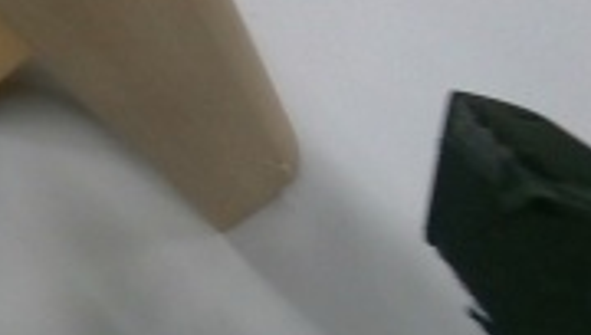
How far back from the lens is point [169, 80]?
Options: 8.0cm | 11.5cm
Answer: 11.5cm
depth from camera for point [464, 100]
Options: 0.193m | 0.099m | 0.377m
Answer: 0.099m
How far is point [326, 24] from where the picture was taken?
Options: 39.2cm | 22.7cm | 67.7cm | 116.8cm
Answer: 22.7cm
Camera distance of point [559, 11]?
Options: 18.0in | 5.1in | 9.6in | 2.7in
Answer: 9.6in
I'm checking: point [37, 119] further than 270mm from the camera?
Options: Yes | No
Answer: No
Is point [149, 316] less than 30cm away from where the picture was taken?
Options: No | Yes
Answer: Yes
